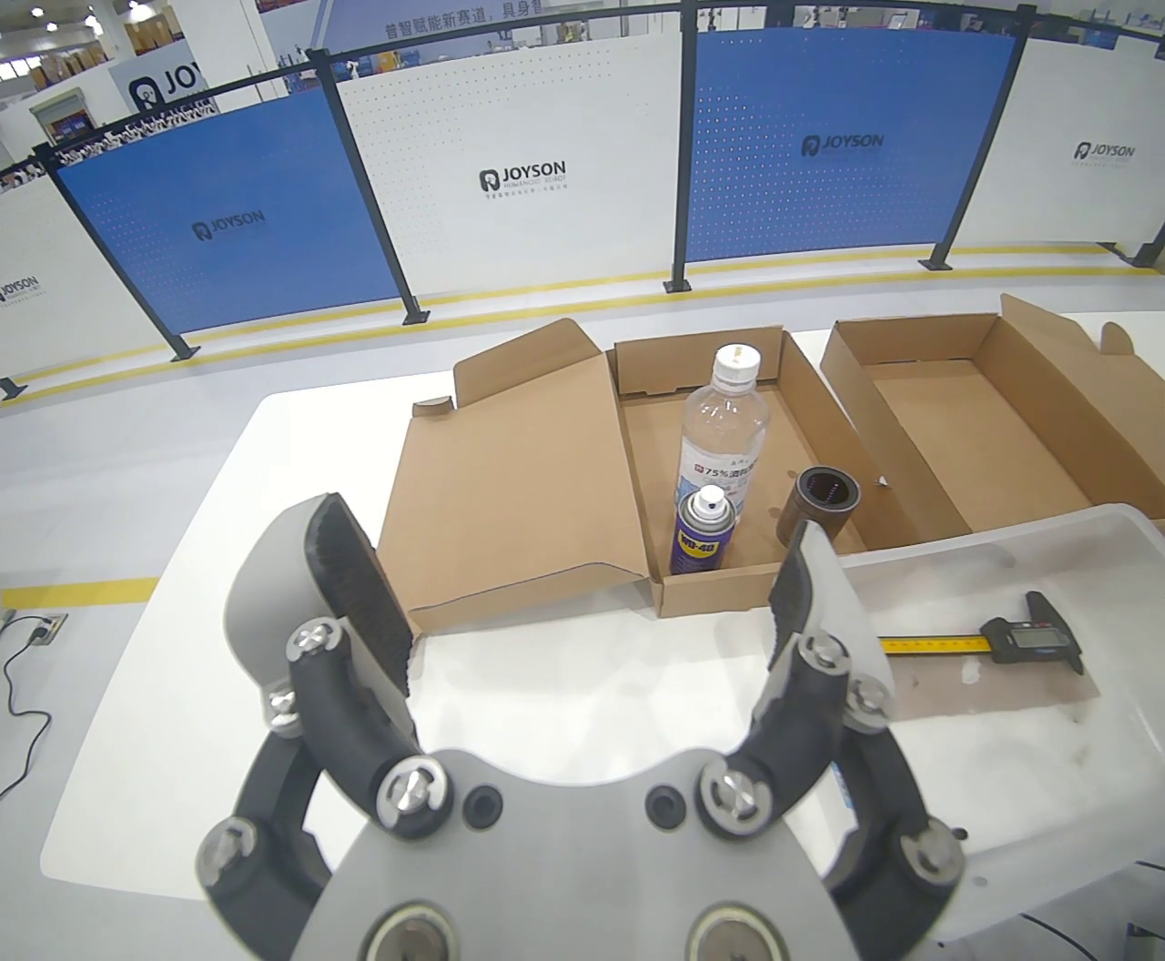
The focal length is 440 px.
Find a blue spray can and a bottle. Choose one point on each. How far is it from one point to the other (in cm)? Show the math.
Blue spray can: pixel (705, 519), depth ≈ 31.6 cm
Bottle: pixel (725, 415), depth ≈ 31.8 cm
Gap across the image ≈ 7.7 cm
Depth gap = 31.8 − 31.6 = 0.2 cm
Distance = √(gap across the image² + depth gap²) = √(7.7² + 0.2²) = 7.7 cm
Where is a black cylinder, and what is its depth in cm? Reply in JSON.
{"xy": [823, 495], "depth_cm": 37.8}
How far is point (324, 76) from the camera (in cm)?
166.4
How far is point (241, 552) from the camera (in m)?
0.469
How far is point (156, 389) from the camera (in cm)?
227.2
